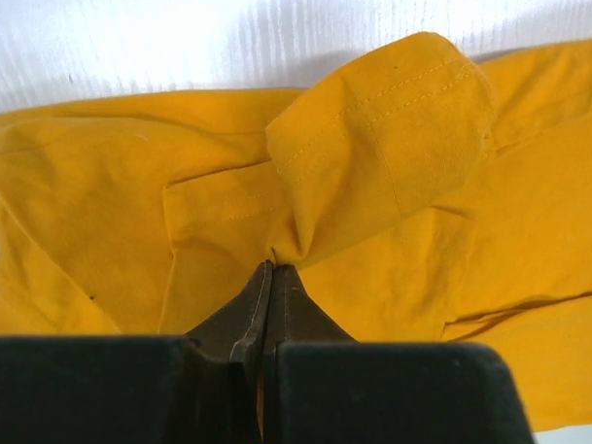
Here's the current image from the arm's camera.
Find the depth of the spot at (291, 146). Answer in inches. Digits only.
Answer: 5.6
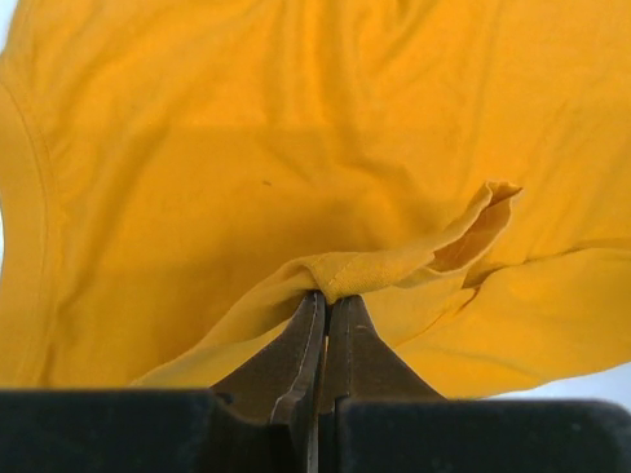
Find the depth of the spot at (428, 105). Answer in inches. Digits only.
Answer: 12.7
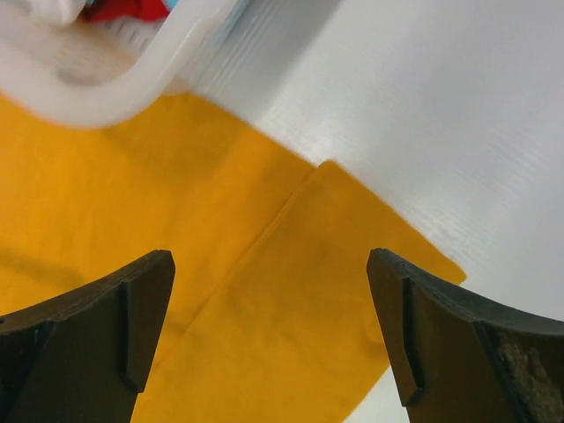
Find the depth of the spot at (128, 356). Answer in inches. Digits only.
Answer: 4.2
